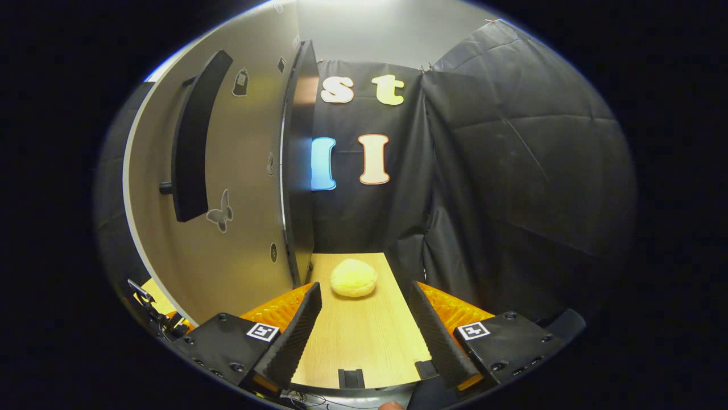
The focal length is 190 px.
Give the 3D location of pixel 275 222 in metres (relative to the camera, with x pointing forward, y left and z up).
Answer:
(0.321, 0.173, -0.030)

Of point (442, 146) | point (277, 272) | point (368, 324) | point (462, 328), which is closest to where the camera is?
point (462, 328)

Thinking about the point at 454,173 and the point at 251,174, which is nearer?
the point at 251,174

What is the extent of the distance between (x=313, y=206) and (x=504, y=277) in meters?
0.892

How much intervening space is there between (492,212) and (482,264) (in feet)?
0.778

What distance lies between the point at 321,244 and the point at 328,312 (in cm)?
50.7

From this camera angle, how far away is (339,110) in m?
0.802

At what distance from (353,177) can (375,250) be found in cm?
45.9

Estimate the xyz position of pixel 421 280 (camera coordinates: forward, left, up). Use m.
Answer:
(0.880, -0.311, -0.439)

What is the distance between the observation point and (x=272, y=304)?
96 millimetres

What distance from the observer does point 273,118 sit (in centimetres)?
26.2

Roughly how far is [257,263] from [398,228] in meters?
0.799

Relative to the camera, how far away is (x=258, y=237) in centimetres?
23.8

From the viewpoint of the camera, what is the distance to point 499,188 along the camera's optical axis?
0.471 m

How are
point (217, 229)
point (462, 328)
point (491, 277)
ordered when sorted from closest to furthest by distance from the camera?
point (462, 328)
point (217, 229)
point (491, 277)

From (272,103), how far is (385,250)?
36.48 inches

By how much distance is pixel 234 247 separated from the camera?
0.535ft

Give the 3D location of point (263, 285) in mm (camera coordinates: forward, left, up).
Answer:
(231, 160, -137)

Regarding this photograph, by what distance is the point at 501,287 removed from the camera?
1.462 feet

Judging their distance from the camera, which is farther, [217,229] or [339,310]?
[339,310]

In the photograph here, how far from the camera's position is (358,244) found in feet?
3.126

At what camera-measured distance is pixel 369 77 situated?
0.791 m

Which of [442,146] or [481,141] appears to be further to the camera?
[442,146]
